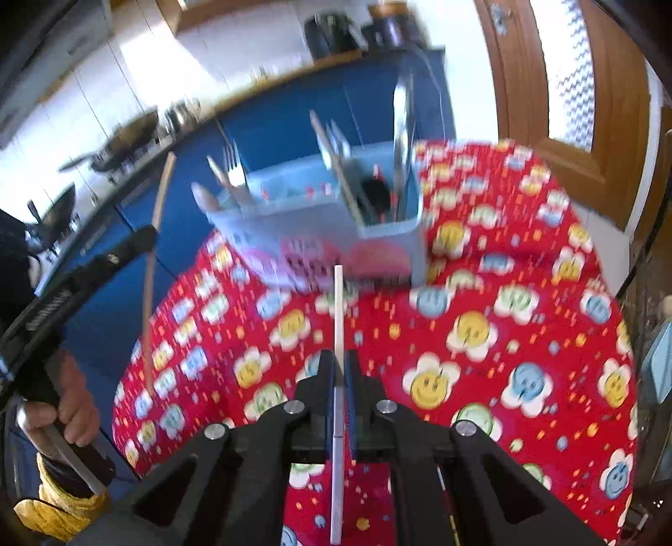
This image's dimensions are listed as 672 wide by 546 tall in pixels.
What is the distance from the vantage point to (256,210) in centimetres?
18.7

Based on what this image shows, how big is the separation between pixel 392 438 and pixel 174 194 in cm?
78.5

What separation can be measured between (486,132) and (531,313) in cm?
147.7

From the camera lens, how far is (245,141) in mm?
646

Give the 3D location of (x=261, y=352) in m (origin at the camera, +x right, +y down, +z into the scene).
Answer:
(-0.072, 0.057, 0.234)

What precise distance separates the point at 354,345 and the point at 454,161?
0.33 meters

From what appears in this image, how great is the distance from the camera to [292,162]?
0.79 m

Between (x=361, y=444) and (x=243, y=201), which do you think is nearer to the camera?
(x=361, y=444)

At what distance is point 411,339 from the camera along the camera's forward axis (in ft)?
0.63

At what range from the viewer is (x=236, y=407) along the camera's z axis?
20.3 cm

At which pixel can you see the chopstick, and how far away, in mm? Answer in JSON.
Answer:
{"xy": [157, 219], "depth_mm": 156}

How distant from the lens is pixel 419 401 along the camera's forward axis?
0.524 feet

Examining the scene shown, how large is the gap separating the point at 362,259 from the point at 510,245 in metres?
0.15

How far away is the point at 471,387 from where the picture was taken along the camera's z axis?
0.15 m

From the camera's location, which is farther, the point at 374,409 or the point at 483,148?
the point at 483,148

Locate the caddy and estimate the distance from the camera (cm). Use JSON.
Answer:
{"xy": [328, 211], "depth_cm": 17.0}

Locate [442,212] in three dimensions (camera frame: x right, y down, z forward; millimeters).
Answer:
(120, -91, 267)

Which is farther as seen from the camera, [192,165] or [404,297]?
[192,165]

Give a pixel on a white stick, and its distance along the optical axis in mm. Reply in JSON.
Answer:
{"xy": [338, 320], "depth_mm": 132}

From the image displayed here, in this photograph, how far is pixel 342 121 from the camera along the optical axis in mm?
805
